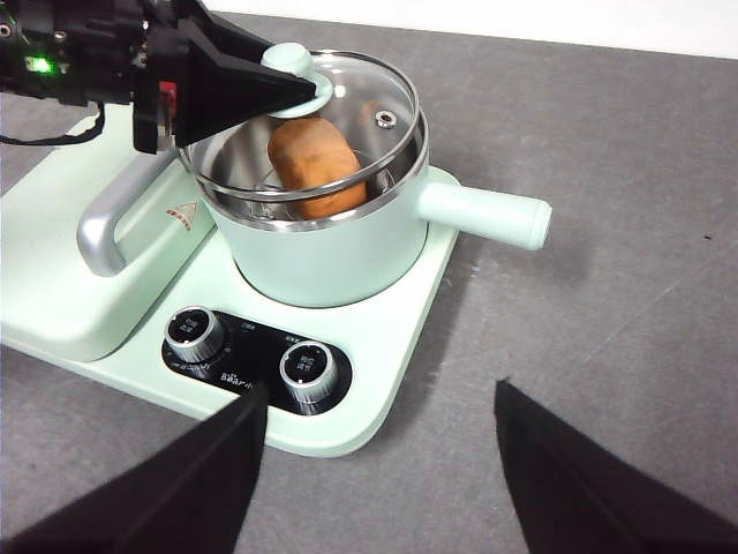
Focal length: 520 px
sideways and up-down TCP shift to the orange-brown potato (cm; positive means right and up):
-4.3, +2.2
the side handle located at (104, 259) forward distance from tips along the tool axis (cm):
22.1
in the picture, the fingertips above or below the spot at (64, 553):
above
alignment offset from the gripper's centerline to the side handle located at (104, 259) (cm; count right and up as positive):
-18.1, -4.3
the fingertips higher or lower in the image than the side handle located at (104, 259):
lower
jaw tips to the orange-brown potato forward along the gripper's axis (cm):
23.9
